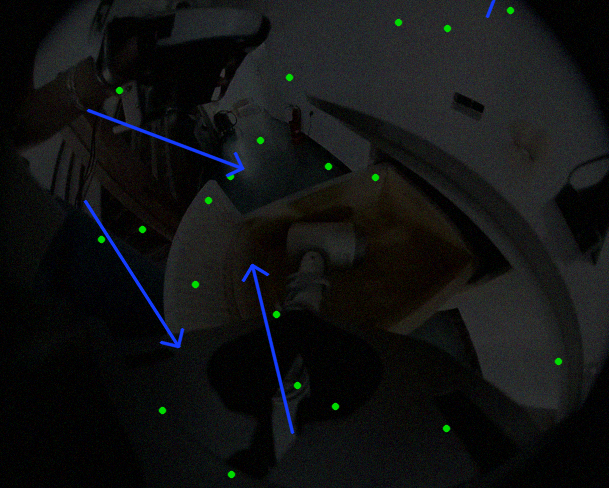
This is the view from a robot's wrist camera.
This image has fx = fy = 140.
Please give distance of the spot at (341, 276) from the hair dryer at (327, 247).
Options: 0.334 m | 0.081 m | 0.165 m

0.081 m

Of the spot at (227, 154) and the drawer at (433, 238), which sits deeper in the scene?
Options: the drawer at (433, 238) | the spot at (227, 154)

the spot at (227, 154)

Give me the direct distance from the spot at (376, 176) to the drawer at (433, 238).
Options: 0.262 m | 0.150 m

0.150 m

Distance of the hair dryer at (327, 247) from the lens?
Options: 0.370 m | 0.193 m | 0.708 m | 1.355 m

0.193 m

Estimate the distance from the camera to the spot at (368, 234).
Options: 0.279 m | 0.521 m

0.279 m

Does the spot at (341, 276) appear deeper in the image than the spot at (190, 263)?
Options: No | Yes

Yes

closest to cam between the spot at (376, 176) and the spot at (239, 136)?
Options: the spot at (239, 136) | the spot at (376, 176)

the spot at (376, 176)

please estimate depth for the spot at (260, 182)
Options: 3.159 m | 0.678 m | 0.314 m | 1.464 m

1.464 m

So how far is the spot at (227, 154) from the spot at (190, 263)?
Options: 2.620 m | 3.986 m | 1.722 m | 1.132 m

2.620 m

